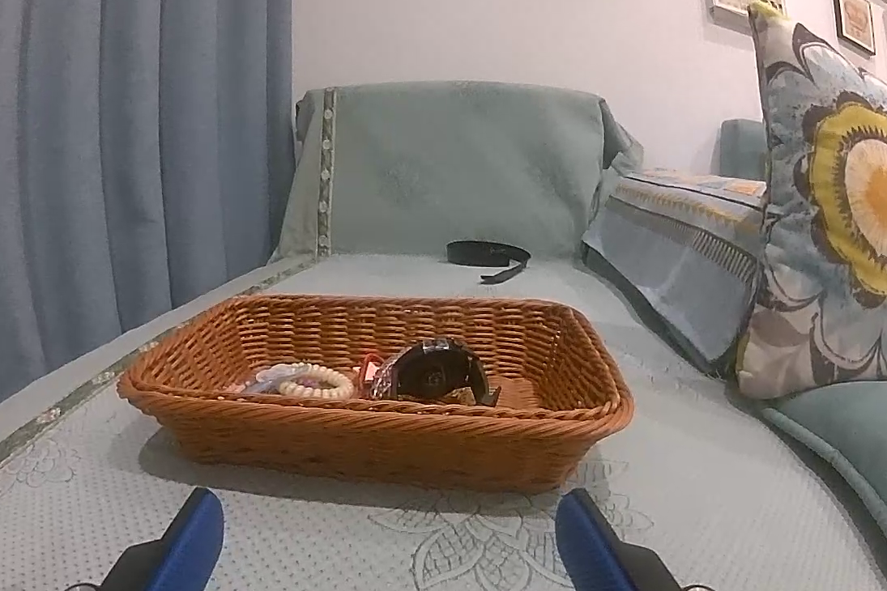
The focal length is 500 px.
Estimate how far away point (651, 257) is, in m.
0.701
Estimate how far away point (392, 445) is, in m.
0.247
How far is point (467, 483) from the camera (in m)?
0.265
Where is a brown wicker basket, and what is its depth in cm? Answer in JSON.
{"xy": [568, 416], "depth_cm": 21.9}
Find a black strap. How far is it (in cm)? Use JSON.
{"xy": [465, 252], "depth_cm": 104.1}
